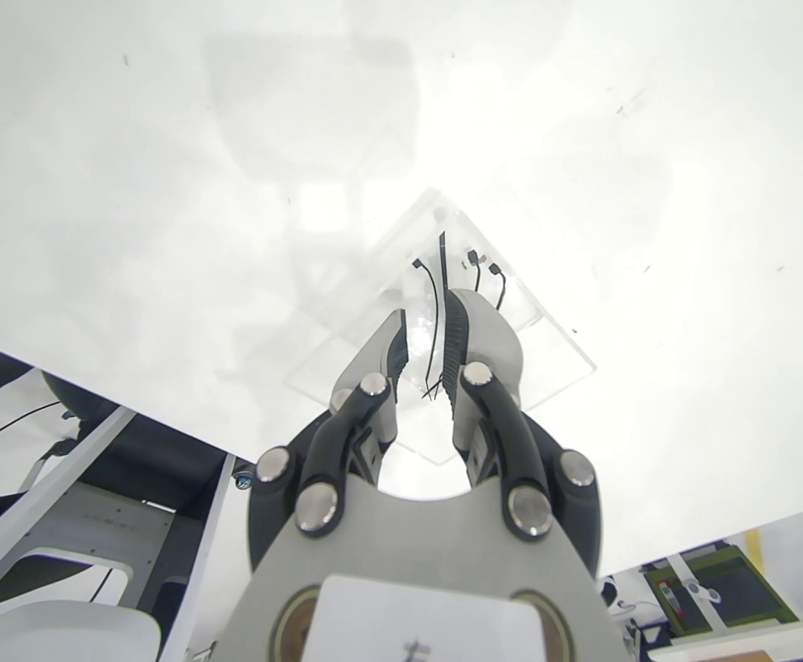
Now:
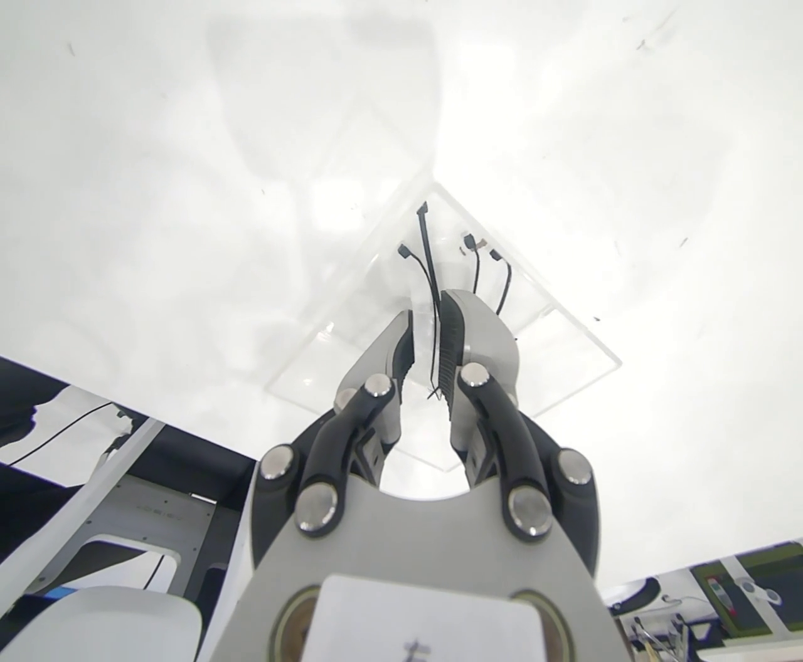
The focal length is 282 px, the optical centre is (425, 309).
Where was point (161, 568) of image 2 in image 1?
[108, 584]
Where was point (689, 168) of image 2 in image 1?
[655, 206]
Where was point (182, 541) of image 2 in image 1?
[135, 553]
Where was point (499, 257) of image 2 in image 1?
[497, 271]
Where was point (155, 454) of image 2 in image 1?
[110, 458]
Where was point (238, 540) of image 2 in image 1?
[201, 550]
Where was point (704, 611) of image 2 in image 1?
[655, 615]
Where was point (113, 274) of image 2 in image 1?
[123, 266]
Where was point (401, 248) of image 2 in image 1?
[410, 256]
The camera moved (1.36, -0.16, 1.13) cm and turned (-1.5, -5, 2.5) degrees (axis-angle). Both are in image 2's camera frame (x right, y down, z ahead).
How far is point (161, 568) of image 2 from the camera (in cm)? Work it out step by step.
In image 1: (108, 584)
Lens distortion: too large to triangulate
Estimated depth ≈ 48.0 cm
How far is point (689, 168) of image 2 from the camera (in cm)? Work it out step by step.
In image 1: (655, 206)
Lens distortion: small
Corrected for the turn = (655, 206) rotated by (1.5, 5, -2.5) degrees = (697, 177)
Shift in y = 177 − 168 = 9 px, too small to triangulate
Estimated depth ≈ 10.5 cm
